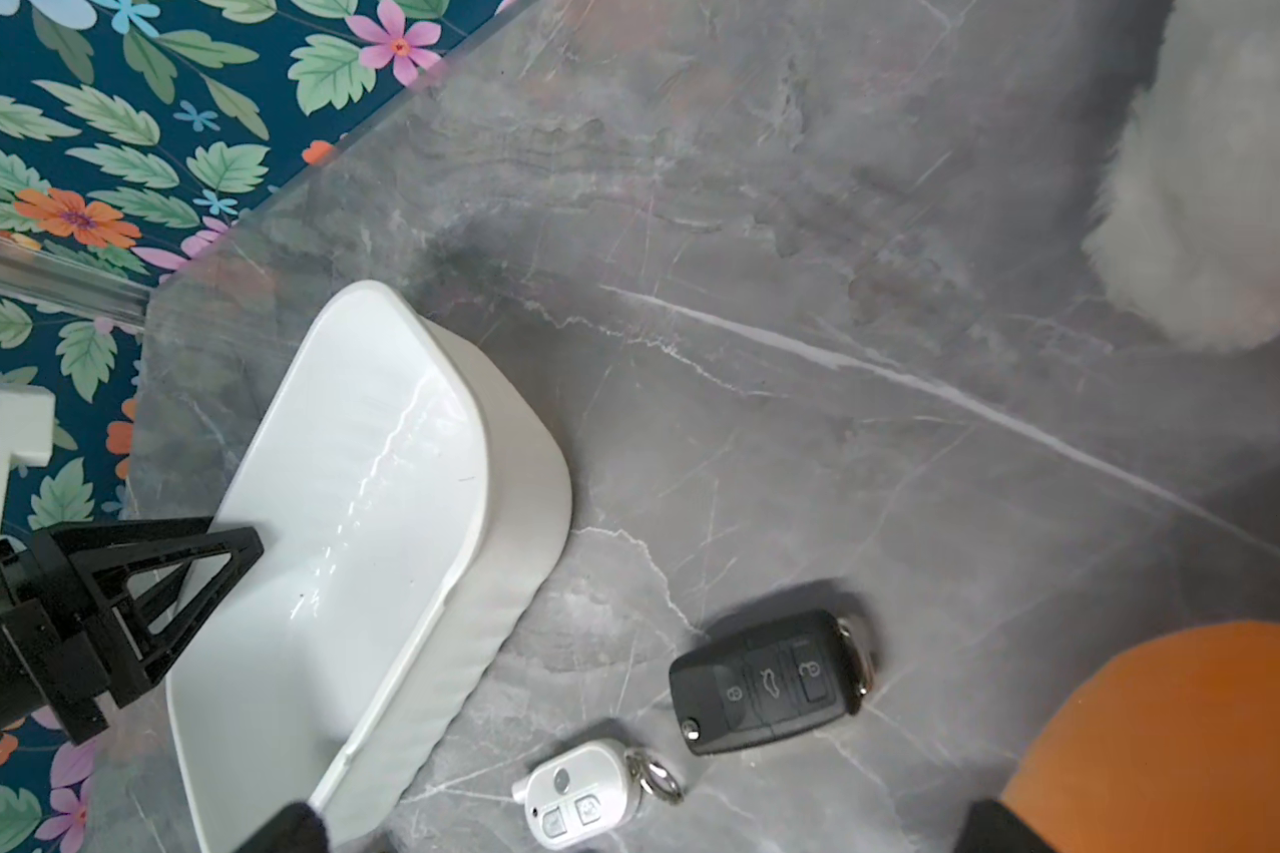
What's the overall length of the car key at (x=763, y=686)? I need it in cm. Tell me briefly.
Around 6.6 cm, longest side.
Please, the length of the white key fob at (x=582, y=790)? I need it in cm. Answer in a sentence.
I'd guess 5.5 cm.
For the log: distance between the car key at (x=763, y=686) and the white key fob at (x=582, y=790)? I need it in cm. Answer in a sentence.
My estimate is 8.5 cm.
